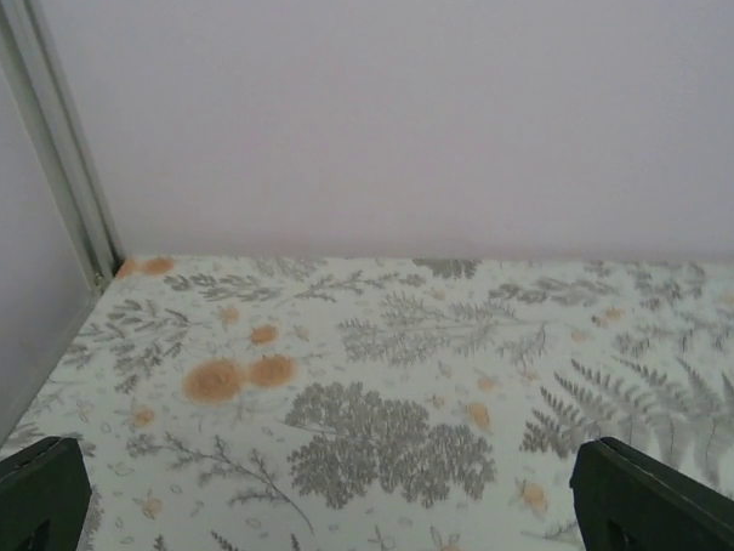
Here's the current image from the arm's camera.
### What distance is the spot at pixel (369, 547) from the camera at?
~27.0 centimetres

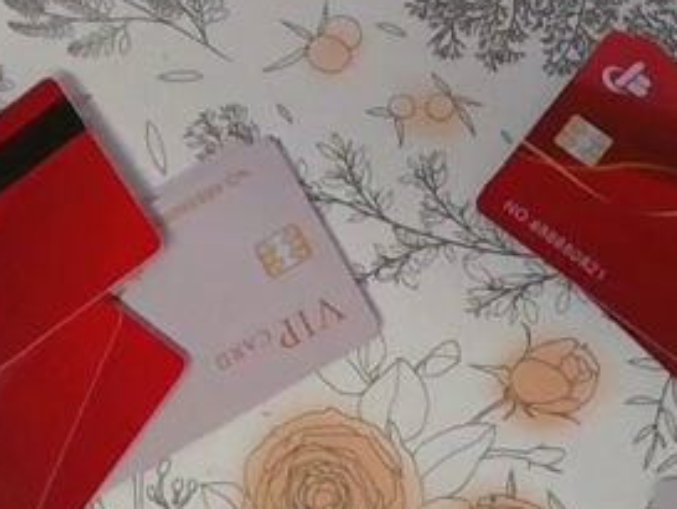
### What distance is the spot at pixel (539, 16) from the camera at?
~25.1 centimetres

